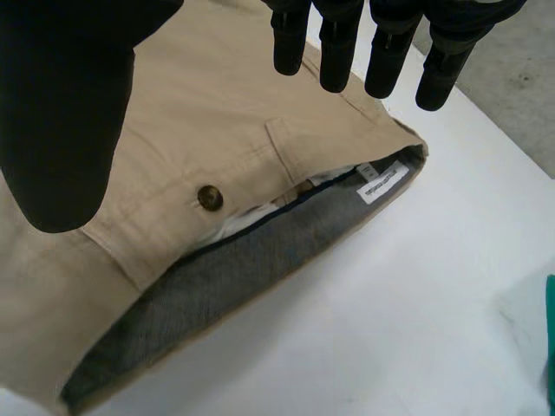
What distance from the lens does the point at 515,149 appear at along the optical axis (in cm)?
57.2

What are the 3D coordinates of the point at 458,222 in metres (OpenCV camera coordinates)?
(0.195, 0.018, 0.361)

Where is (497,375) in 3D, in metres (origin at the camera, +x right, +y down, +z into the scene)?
(0.175, 0.134, 0.266)

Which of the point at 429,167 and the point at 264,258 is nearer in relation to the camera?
the point at 264,258

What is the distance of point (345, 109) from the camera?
0.368 meters

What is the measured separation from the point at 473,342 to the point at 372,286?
9.8 cm

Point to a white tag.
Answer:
(384, 182)

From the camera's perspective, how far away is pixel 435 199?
368 mm

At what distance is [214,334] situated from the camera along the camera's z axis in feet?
0.667

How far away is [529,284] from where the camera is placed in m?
0.349

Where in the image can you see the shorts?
[208,103]

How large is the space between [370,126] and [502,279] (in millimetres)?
203

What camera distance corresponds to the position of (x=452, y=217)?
0.362 metres

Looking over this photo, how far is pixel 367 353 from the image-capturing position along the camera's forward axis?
0.233m

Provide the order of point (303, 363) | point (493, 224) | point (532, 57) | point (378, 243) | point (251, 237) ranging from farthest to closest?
point (532, 57), point (493, 224), point (378, 243), point (251, 237), point (303, 363)

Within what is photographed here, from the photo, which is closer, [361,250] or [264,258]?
[264,258]

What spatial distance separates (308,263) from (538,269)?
0.295 m

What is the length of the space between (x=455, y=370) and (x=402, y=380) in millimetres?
52

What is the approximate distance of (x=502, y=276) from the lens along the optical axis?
0.339 m
